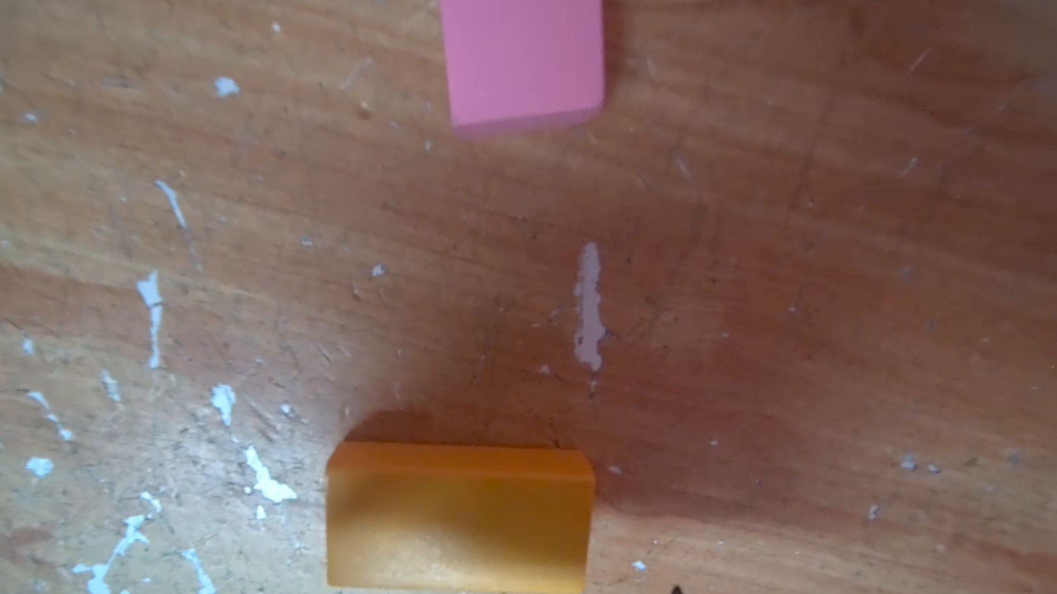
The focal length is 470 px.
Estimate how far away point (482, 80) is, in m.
0.089
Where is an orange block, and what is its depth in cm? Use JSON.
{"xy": [459, 518], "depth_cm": 10.6}
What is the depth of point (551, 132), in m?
0.105
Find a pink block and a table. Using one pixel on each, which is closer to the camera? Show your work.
Pink block: at (523, 36), depth ≈ 8.8 cm
Table: at (898, 244), depth ≈ 11.1 cm
Depths: 8.8 < 11.1
Answer: pink block
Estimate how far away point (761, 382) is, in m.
0.118
